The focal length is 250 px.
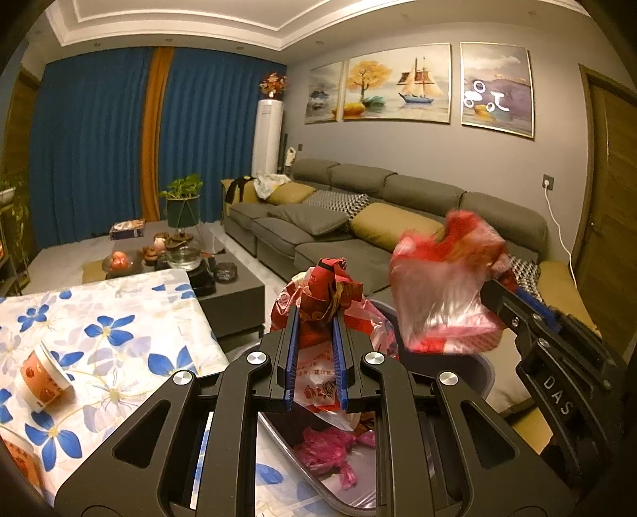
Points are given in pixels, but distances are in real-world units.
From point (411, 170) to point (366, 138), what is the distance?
1.961 feet

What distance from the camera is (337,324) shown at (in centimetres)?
10.0

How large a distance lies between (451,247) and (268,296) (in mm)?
1513

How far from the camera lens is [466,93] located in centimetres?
127.9

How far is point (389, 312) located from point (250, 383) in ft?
0.944

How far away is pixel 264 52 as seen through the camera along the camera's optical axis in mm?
2371

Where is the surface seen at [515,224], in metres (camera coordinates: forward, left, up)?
(1.117, -1.232, 0.177)

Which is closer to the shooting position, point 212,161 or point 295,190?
point 295,190

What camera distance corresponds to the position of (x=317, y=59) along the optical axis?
2385 millimetres

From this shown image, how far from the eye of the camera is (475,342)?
12.1 centimetres

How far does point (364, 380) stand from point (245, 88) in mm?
3594

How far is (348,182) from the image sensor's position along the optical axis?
6.868 ft

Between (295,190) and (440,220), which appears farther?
(295,190)

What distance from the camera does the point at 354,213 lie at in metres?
1.761

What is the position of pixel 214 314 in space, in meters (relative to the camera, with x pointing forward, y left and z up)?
(0.838, 0.379, -0.231)

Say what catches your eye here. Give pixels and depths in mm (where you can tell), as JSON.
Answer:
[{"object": "paper cup", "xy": [44, 378]}, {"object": "bin", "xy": [469, 370], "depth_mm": 218}, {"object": "crumpled red wrapper", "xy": [331, 286], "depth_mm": 111}, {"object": "dark coffee table", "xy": [235, 290], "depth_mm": 875}, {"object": "desk", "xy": [120, 318], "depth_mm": 294}]

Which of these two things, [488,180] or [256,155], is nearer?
[488,180]

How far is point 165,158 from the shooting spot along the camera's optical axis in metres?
2.420
